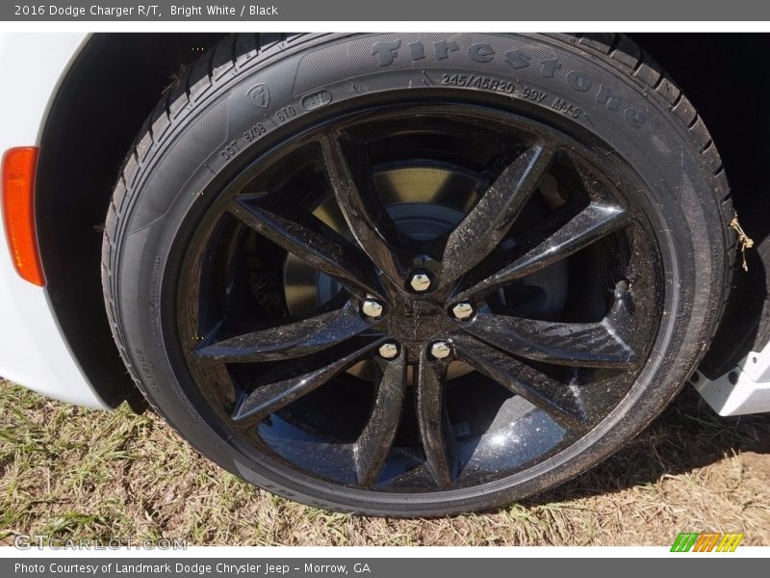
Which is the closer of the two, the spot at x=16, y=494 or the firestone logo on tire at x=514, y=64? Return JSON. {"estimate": "firestone logo on tire at x=514, y=64"}
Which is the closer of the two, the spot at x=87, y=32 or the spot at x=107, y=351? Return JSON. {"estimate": "spot at x=87, y=32"}
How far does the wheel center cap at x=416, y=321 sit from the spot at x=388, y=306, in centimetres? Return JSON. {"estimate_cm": 4.0}
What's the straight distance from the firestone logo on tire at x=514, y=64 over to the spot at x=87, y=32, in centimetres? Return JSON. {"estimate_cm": 44.7}
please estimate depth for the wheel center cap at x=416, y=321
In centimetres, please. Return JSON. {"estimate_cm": 113.8}
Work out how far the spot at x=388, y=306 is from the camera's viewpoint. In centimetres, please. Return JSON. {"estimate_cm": 112.5}
